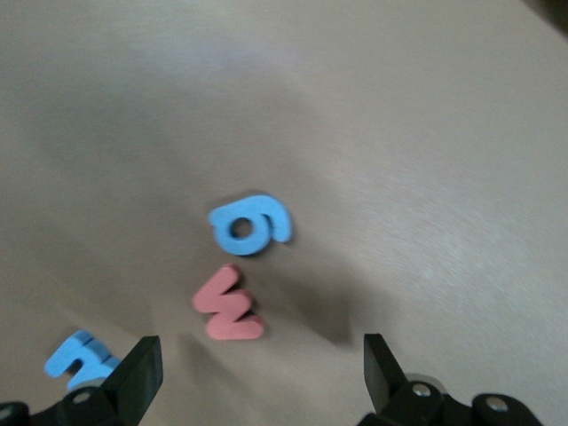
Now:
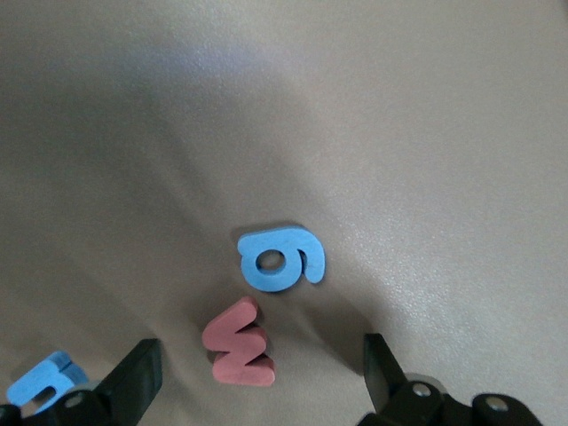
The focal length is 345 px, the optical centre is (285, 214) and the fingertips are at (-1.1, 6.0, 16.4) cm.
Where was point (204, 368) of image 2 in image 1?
[200, 328]
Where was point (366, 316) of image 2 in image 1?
[342, 275]
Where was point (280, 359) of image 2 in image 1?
[267, 314]
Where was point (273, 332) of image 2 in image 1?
[255, 289]
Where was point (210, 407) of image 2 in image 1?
[211, 363]
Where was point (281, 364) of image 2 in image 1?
[268, 318]
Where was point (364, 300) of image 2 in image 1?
[336, 257]
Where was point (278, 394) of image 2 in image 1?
[269, 345]
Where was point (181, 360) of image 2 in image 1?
[181, 325]
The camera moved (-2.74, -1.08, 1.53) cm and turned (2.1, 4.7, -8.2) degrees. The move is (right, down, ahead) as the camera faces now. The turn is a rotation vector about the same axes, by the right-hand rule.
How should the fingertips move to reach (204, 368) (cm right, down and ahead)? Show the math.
In image 1: (200, 328)
Lens distortion: small
With the camera's turn undone = (200, 328) rotated by (-2.1, -4.7, 8.2) degrees = (151, 329)
Disparity in x = 151 − 204 = -53 px
Pixels from centre = 151 − 285 = -134 px
Depth = (focal length × move right − pixels from centre × move ahead) ÷ disparity = (345 × (-2.74) − (-134) × 1.53) ÷ (-53) = (-945.3 − (-205.02)) ÷ (-53) = -740.28 ÷ (-53) = 14.0 cm
Right of the camera = (x − centre x) × depth ÷ focal length = (204 − 285) × 14.0 ÷ 345 = -3.3 cm
Down from the camera = (y − centre y) × depth ÷ focal length = (368 − 214) × 14.0 ÷ 345 = 6.2 cm
Offset = (right, down, depth) − fingertips = (-3.3, 6.2, 14.0) − (-1.1, 6.0, 16.4) = (-2.2, 0.2, -2.4) cm
If I closed now, would that point be between the fingertips? maybe
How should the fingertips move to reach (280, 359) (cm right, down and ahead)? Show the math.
In image 1: (267, 314)
Lens distortion: small
With the camera's turn undone = (267, 314) rotated by (-2.1, -4.7, 8.2) degrees = (223, 323)
Disparity in x = 223 − 280 = -57 px
Pixels from centre = 223 − 285 = -62 px
Depth = (focal length × move right − pixels from centre × move ahead) ÷ disparity = (345 × (-2.74) − (-62) × 1.53) ÷ (-57) = (-945.3 − (-94.86)) ÷ (-57) = -850.44 ÷ (-57) = 14.9 cm
Right of the camera = (x − centre x) × depth ÷ focal length = (280 − 285) × 14.9 ÷ 345 = -0.2 cm
Down from the camera = (y − centre y) × depth ÷ focal length = (359 − 214) × 14.9 ÷ 345 = 6.3 cm
Offset = (right, down, depth) − fingertips = (-0.2, 6.3, 14.9) − (-1.1, 6.0, 16.4) = (0.9, 0.3, -1.5) cm
If I closed now, would that point be between the fingertips? yes
